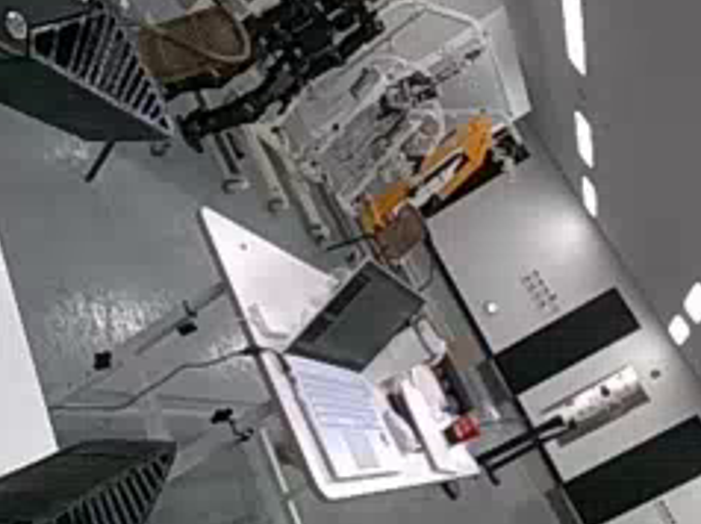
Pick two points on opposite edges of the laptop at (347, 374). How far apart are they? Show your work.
Real span: about 36.6 cm
Edge pixels: (333, 474), (363, 265)
Apparent span = sqrt((363 - 333)^2 + (474 - 265)^2) = 211 px
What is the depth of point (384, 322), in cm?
136.7
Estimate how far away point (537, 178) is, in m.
9.19
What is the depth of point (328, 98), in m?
5.32
